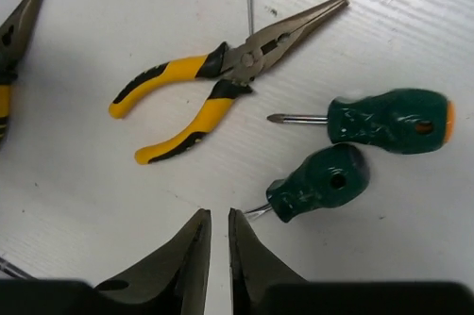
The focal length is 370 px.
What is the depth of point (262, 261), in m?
0.093
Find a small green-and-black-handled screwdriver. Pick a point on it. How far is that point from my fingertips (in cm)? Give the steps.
Where the fingertips would meet: pixel (219, 218), depth: about 14.9 cm
Small green-and-black-handled screwdriver: pixel (403, 120), depth: about 18.0 cm
Forward = object depth - fingertip depth = 18.0 - 14.9 = 3.1 cm
Right of the fingertips: about 8.8 cm
Down from the fingertips: about -4.4 cm
Straight-line distance = sqrt(forward^2 + right^2 + down^2) = sqrt(3.1^2 + 8.8^2 + (-4.4)^2) = 10.3 cm
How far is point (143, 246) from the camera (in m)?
0.297
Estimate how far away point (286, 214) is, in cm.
22.2
